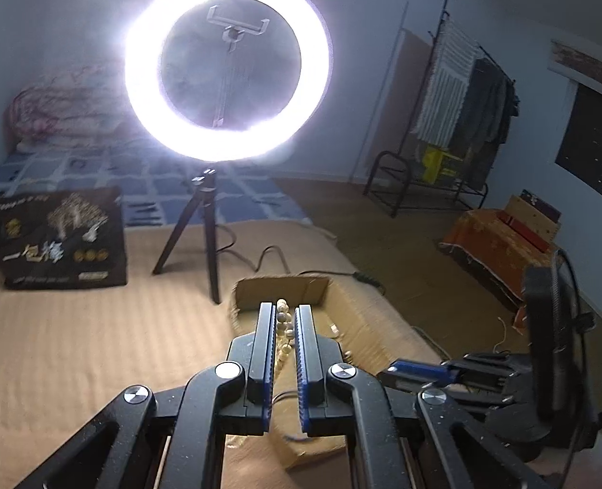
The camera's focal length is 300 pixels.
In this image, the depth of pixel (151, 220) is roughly 60 centimeters.
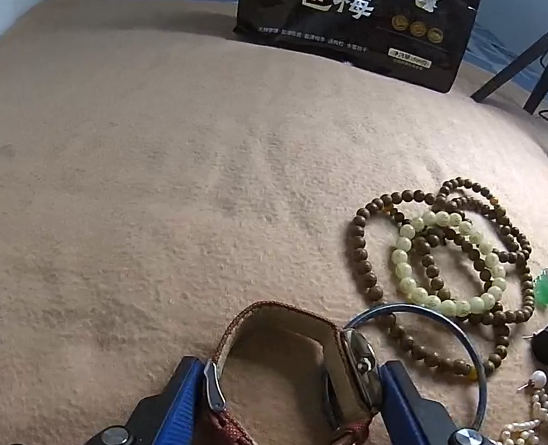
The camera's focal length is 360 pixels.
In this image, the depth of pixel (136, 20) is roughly 35 centimeters.
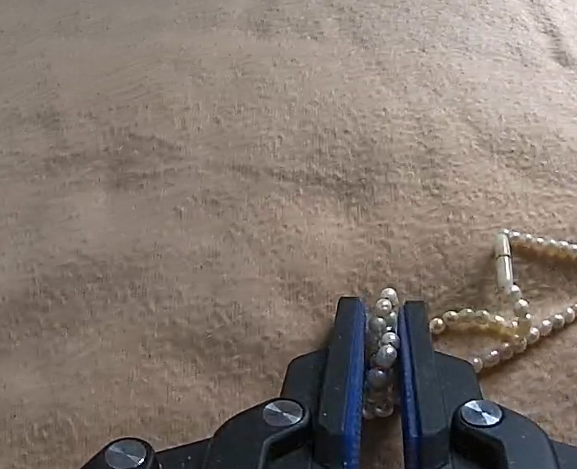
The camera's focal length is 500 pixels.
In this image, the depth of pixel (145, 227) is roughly 14 centimeters.
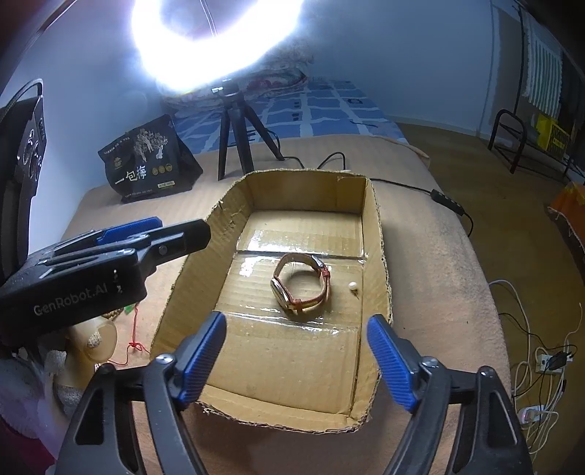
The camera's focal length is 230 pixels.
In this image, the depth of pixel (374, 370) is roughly 13 centimeters.
